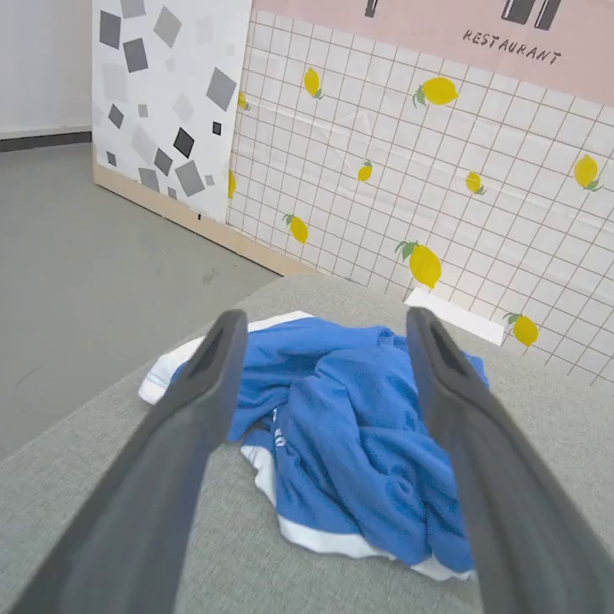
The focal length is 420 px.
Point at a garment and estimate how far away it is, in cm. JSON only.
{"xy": [346, 435], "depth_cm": 22.8}
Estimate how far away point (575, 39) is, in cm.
68.8
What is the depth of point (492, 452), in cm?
6.8
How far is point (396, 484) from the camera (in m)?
0.218
